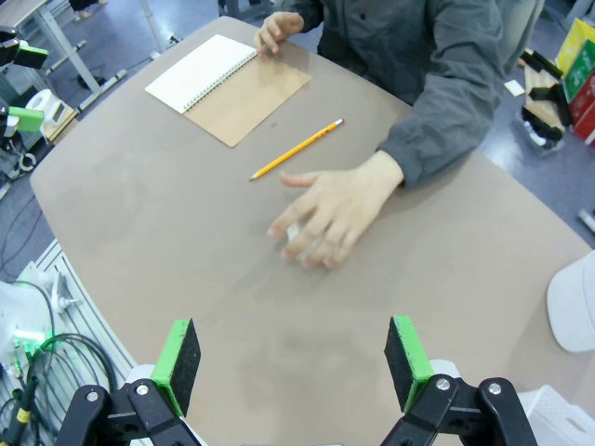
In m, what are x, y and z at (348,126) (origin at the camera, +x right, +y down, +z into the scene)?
(0.083, -0.173, 0.529)

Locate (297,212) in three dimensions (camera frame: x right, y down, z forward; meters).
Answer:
(0.001, -0.024, 0.394)

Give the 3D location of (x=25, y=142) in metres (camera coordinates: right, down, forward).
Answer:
(-1.748, -0.580, 1.611)

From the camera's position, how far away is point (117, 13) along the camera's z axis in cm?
240.9

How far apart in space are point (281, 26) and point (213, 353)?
563 millimetres

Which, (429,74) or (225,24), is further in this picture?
(225,24)

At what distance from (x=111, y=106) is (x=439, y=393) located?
749mm

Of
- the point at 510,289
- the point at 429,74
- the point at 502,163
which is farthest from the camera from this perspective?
the point at 502,163

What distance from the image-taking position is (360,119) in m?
0.533

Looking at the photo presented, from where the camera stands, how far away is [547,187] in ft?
4.692

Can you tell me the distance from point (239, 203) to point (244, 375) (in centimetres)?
24.2

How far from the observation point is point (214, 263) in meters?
0.456

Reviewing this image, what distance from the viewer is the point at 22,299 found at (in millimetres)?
537

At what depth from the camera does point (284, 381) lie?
15.37 inches

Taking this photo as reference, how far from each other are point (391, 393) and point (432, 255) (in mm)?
192

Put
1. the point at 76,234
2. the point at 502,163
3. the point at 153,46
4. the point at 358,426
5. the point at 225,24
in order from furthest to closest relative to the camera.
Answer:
1. the point at 153,46
2. the point at 502,163
3. the point at 225,24
4. the point at 76,234
5. the point at 358,426

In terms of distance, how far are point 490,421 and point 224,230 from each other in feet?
1.421

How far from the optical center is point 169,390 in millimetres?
95

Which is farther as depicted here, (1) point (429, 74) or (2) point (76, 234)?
(2) point (76, 234)

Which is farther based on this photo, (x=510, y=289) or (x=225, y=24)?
(x=225, y=24)

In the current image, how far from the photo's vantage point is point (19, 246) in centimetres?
151.2

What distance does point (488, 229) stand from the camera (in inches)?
17.51

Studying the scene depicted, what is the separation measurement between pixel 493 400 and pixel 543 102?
228.0 cm
